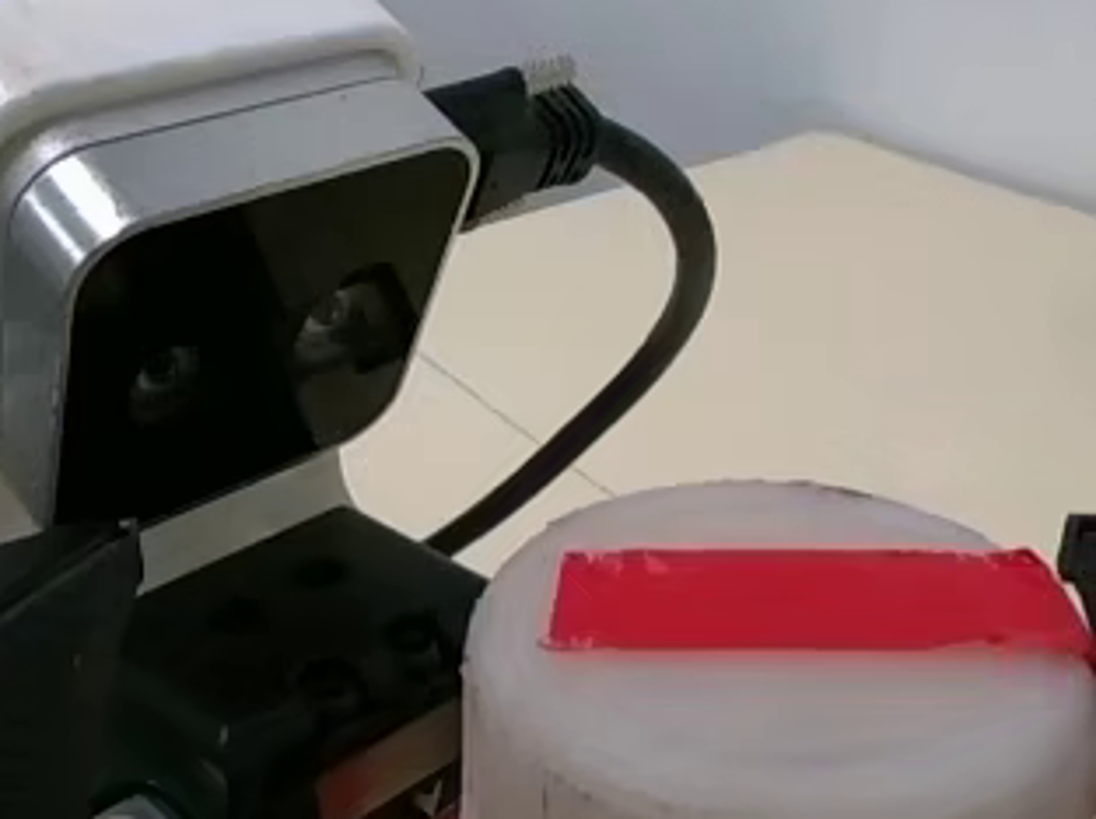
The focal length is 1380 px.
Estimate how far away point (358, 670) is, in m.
0.125
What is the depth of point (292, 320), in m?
0.118
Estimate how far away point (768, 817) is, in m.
0.076
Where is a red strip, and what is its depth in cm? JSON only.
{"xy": [639, 596], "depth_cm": 9.4}
